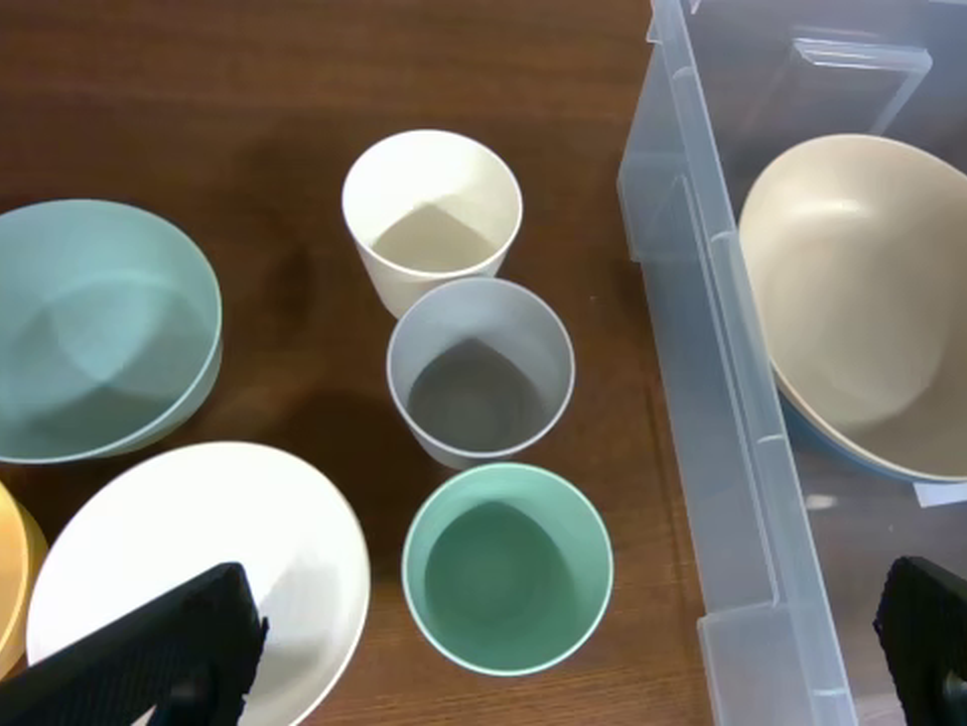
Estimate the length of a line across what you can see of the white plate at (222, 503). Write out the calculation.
True size ≈ 11.7 cm
Edge pixels: (64, 529), (364, 618)
Size in the image = √((364 - 64)² + (618 - 529)²) = 313 px
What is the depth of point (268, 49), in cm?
39.9
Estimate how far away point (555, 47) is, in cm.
44.9
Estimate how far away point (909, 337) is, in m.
0.418
